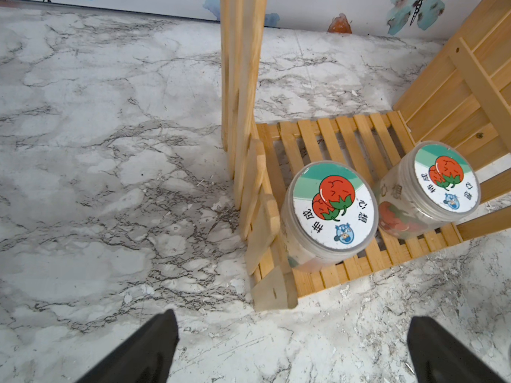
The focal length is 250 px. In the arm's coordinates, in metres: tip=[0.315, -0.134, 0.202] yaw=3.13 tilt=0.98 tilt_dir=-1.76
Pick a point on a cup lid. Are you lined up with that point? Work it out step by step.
Cup lid: at (334, 200)
Going straight down, the gripper lands at: (247, 327)
Gap right in the picture ≈ 0.058 m
Gap up in the picture ≈ 0.091 m
Picture right, in the arm's axes = (cos(yaw), sin(yaw)) = (cos(3.13), sin(3.13)) = (-1.000, 0.012)
Picture up, in the arm's axes = (-sin(yaw), cos(yaw)) = (-0.012, -1.000)
Move = gap right * picture right + gap up * picture up = 0.058 * (-1.000, 0.012) + 0.091 * (-0.012, -1.000) = (-0.059, -0.090) m
New position = tip + move = (0.315, -0.134) + (-0.059, -0.090) = (0.256, -0.224) m
Distance to move = sqrt((-0.059)^2 + (-0.090)^2) = 0.108 m
Lined up (within 0.02 m)? 0.108 >= 0.02, so no
